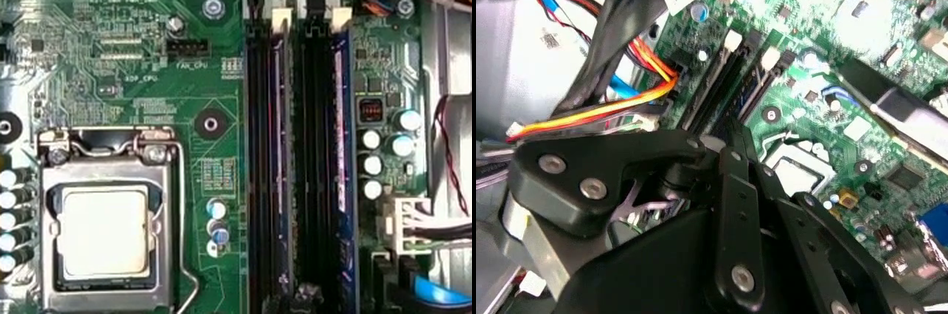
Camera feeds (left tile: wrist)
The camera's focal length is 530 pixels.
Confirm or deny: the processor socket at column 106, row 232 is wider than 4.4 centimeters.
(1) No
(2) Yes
1
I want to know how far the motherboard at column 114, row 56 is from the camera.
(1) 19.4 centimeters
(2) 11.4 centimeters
1
